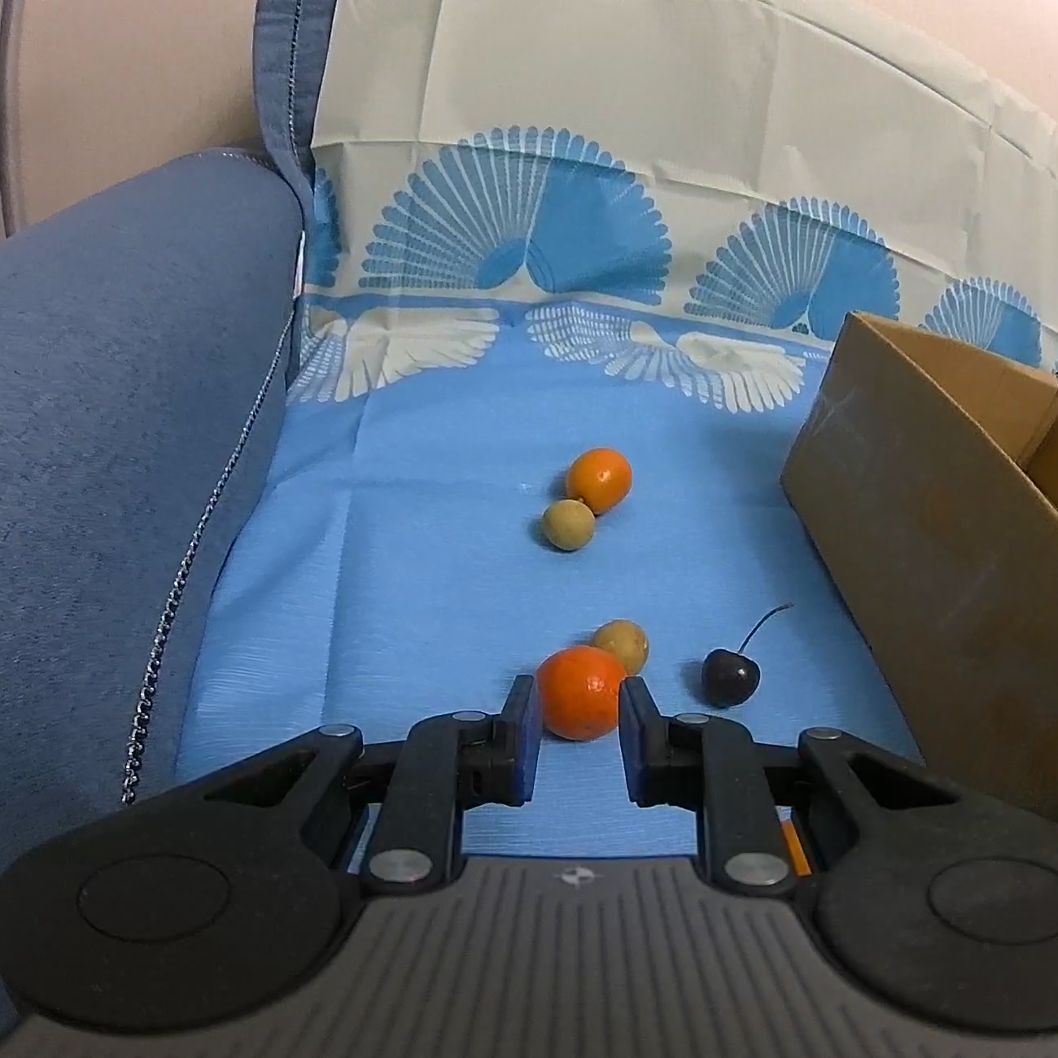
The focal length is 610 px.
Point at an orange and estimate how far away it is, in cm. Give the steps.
Position in the image: (579, 681)
Opposite edges: (575, 646), (592, 738)
Size in pixels = √((592 − 575)² + (738 − 646)²) = 94 px
Actual size ≈ 3.8 cm
Depth = focal length × actual size / size in pixels = 610 × 3.8 / 94 = 24.7 cm
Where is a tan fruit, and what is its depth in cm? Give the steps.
Position in the image: (623, 640)
Opposite edges: (604, 625), (646, 661)
Size in pixels = √((646 − 604)² + (661 − 625)²) = 55 px
Actual size ≈ 2.5 cm
Depth = focal length × actual size / size in pixels = 610 × 2.5 / 55 = 27.7 cm
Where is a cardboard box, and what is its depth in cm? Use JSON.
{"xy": [1053, 615], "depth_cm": 19.6}
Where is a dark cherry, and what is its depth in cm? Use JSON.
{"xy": [732, 677], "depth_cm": 26.2}
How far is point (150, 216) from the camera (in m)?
0.233
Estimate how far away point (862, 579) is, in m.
0.324
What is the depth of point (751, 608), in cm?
32.3
